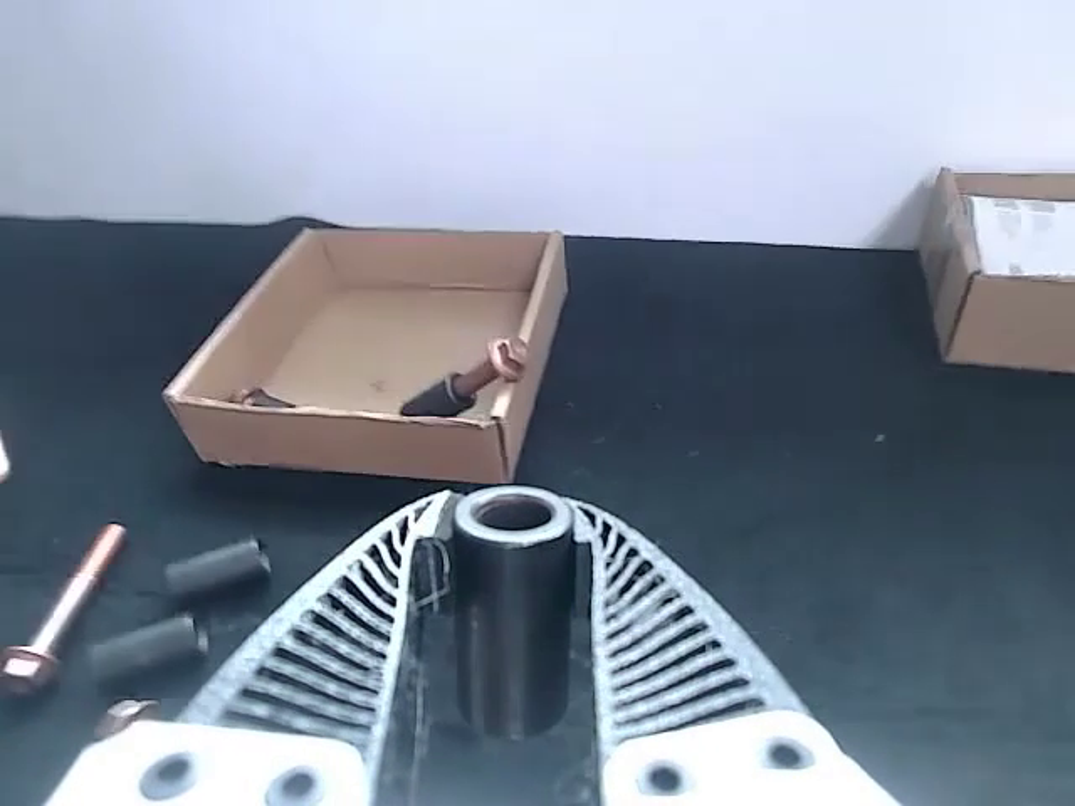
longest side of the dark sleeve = 4.2 cm
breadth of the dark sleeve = 1.8 cm
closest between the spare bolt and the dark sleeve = the dark sleeve
